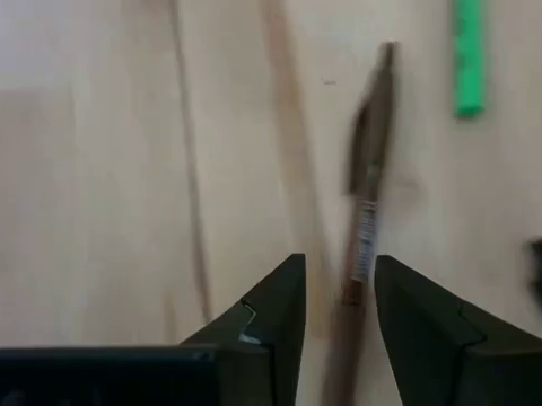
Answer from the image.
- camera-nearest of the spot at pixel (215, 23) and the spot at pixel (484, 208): the spot at pixel (484, 208)
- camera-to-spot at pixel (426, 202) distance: 5.1 inches
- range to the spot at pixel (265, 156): 5.5 inches
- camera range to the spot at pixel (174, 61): 6.0 inches
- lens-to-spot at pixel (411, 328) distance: 2.9 inches
